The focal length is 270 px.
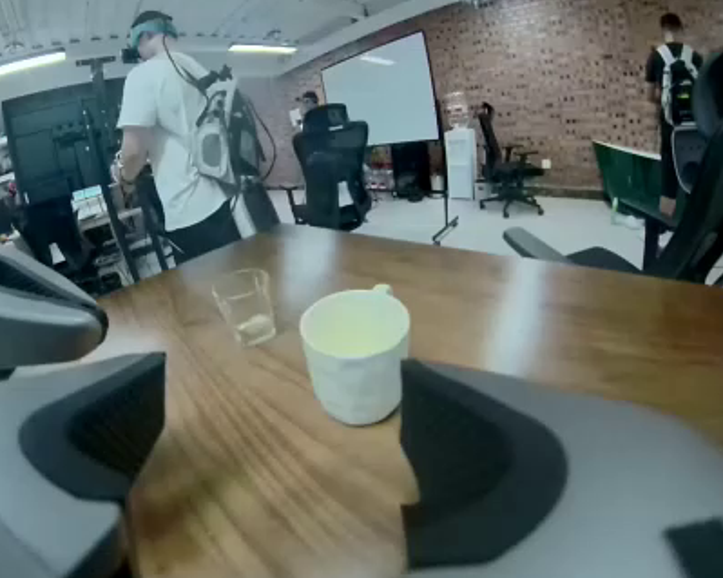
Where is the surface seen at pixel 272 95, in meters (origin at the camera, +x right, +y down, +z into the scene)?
(-1.499, -3.581, 4.035)

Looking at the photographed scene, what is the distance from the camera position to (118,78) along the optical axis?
2.888 feet

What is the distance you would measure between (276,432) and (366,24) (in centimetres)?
482.2

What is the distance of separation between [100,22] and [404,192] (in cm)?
436.9

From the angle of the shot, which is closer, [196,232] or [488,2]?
[196,232]

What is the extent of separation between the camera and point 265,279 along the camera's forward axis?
12.90 inches

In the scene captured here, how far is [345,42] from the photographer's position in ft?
10.702

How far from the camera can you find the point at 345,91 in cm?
223.6

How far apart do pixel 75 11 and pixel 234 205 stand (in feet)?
9.888

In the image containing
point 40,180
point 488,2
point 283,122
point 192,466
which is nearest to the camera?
point 192,466

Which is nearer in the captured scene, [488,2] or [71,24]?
[71,24]

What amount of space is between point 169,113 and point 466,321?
104.8 cm

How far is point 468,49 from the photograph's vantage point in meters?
2.664

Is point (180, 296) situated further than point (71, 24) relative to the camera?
No

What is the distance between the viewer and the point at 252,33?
2781 millimetres

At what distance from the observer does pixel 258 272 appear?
340mm

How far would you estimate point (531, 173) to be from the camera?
2594mm

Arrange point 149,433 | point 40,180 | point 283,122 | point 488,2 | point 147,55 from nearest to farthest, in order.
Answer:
point 149,433 → point 147,55 → point 40,180 → point 488,2 → point 283,122

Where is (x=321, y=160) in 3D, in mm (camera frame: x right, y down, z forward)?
(-219, -782, 1539)

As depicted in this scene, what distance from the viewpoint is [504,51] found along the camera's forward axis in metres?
2.488

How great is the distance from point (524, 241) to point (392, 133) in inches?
77.22

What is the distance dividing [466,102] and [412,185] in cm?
131.2

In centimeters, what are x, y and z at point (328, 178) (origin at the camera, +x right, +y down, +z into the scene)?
(-18.7, -69.6, 163.4)
